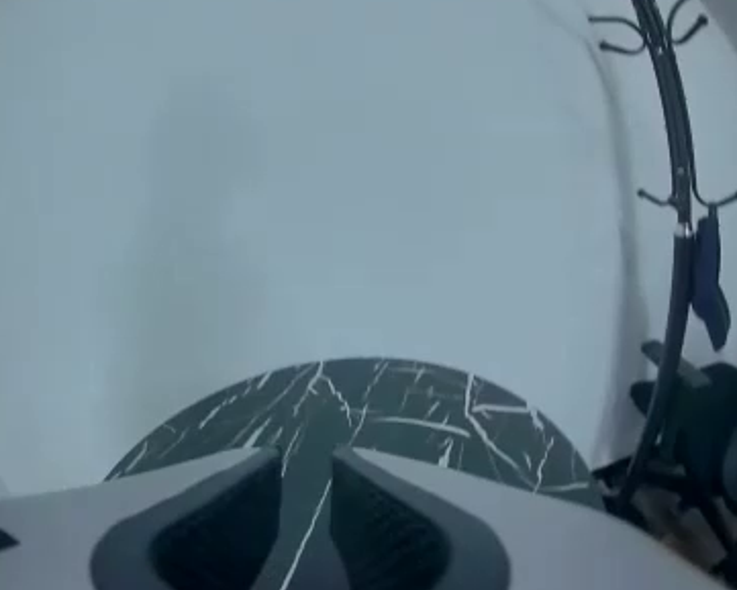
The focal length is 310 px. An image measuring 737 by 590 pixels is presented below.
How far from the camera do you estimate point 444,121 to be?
690 mm

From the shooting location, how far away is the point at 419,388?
0.64m

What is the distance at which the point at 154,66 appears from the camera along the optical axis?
56.5 centimetres

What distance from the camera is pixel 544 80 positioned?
2.220 ft

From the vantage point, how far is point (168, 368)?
75.9 cm

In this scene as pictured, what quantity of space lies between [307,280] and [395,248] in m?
0.23

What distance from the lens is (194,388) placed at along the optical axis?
77.6cm

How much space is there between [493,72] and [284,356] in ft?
2.98

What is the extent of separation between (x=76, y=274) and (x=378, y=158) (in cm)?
93.1

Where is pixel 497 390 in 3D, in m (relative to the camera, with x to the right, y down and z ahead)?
(0.261, 0.189, 0.600)

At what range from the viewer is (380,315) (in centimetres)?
80.2

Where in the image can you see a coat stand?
[676,141]

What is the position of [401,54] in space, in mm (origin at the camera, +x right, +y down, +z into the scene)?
(100, -569, 636)

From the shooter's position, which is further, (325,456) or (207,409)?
(207,409)

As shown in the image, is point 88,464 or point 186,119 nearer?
point 186,119

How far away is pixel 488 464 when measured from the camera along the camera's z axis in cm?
42.7

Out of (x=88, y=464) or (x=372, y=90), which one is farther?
(x=88, y=464)

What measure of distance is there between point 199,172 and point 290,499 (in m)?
0.73
